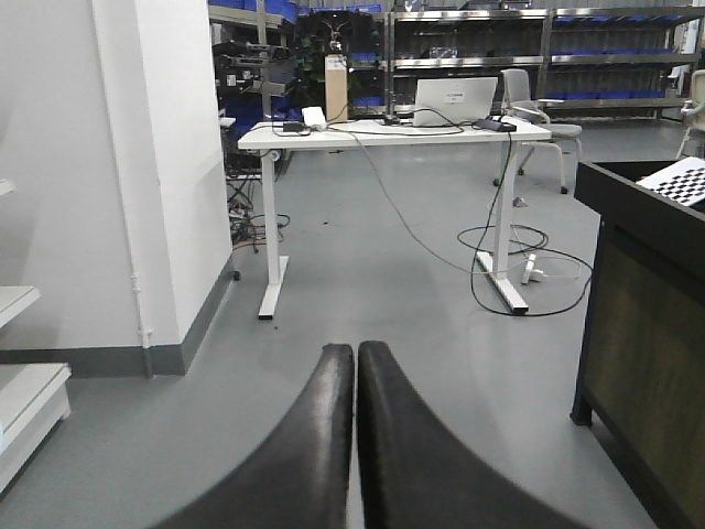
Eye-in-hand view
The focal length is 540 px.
(1) how far away is pixel x=202, y=176 from pixel x=413, y=269
Answer in meters.
Solution: 1.1
(2) How far is pixel x=291, y=280 from where the picture was taken (meters)?
Solution: 2.7
(3) Looking at this photo, what's the depth of pixel x=186, y=360 (meters)?
Solution: 1.9
